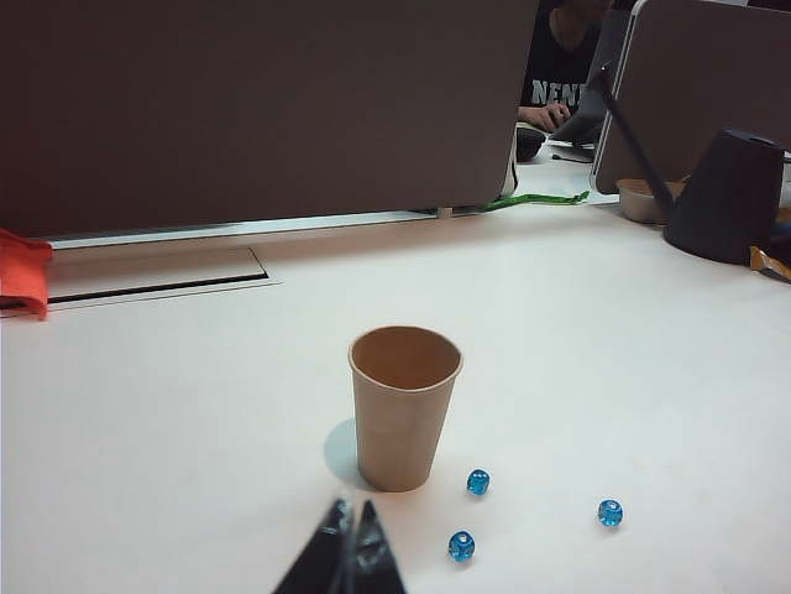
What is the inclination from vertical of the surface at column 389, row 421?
Roughly 9 deg.
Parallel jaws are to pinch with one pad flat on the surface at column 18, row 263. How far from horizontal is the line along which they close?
Roughly 71 deg.
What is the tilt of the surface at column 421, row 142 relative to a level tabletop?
Roughly 87 deg.
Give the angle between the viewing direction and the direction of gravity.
Roughly 63 deg.
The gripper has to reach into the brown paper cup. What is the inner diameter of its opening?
Roughly 6.9 cm.
